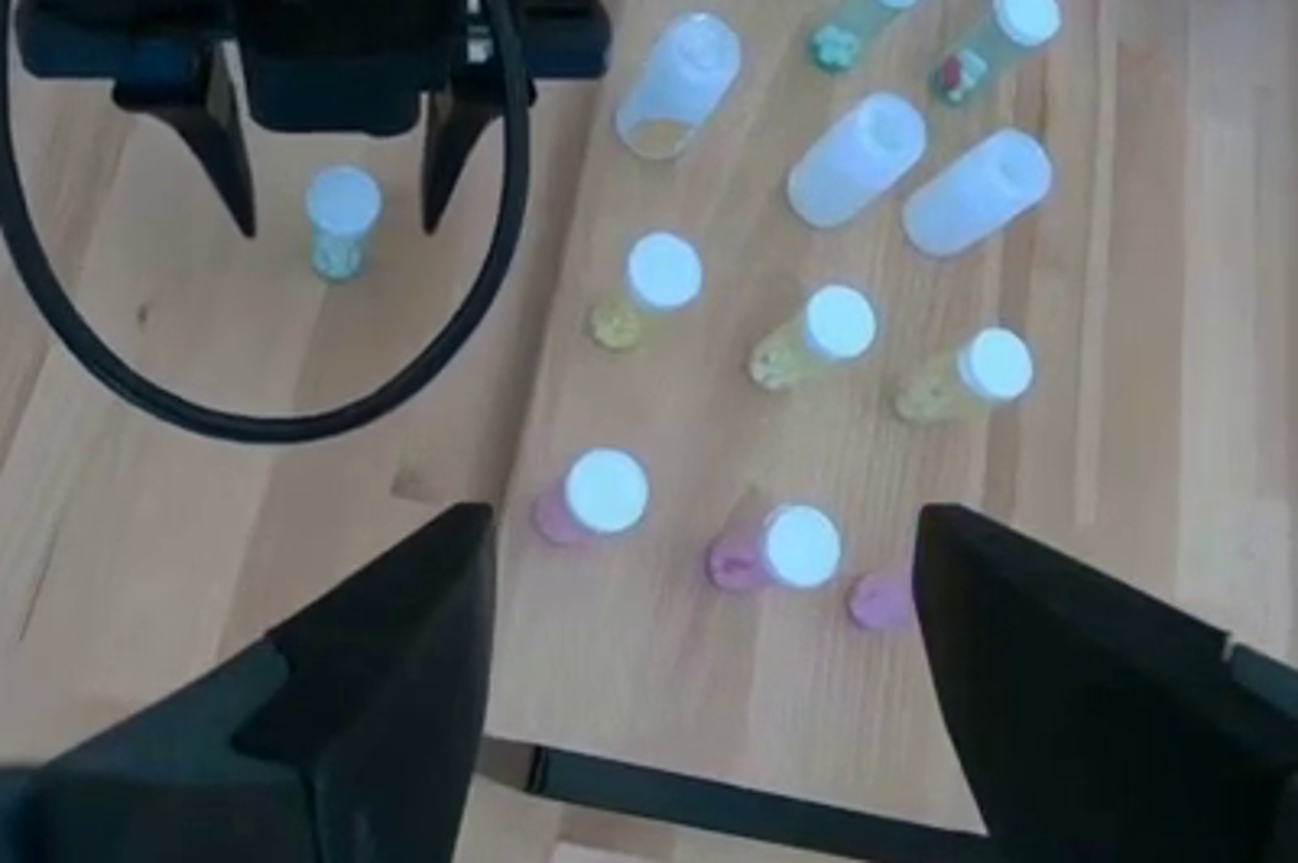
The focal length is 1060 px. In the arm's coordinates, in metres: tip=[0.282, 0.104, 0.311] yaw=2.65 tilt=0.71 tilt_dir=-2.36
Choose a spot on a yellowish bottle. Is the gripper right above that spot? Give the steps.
Yellowish bottle: pixel (825, 339)
Spot straight below the gripper: (422, 677)
Offset right in the image ≈ 0.125 m
Offset up in the image ≈ 0.114 m
Image right, in the arm's axes = (cos(yaw), sin(yaw)) = (cos(2.65), sin(2.65)) = (-0.882, 0.472)
Image up, in the arm's axes = (-sin(yaw), cos(yaw)) = (-0.472, -0.882)
Move = offset right · image right + offset up · image up = 0.125 · (-0.882, 0.472) + 0.114 · (-0.472, -0.882) = (-0.164, -0.042) m
Target = tip + move = (0.282, 0.104) + (-0.164, -0.042) = (0.118, 0.062) m
Distance to move = √((-0.164)² + (-0.042)²) = 0.169 m
Lined up (within 0.02 m)? 0.169 ≥ 0.02, so no
